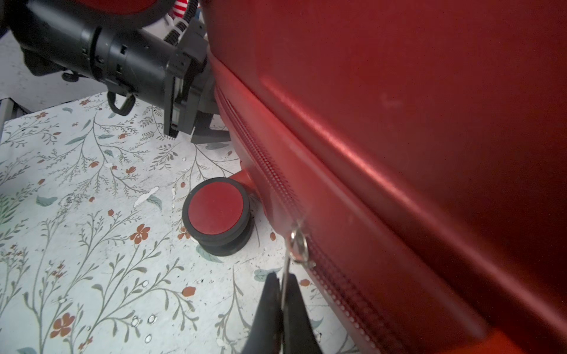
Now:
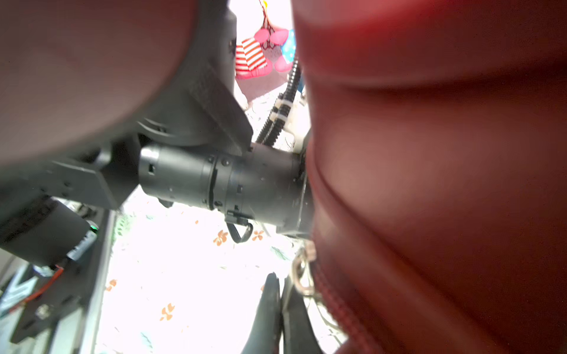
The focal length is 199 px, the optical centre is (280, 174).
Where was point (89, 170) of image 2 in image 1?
out of view
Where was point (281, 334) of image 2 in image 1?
moved
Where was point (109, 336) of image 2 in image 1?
out of view
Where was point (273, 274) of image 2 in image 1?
moved
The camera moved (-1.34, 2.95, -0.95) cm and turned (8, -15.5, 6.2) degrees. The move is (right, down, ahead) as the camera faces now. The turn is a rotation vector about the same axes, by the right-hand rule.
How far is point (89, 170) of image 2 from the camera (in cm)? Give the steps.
Same point in image 1: out of view, so can't triangulate
Estimated depth ≈ 11.5 cm
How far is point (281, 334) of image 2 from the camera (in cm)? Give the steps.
Same point in image 1: it moved, so can't triangulate
Estimated depth ≈ 6.6 cm
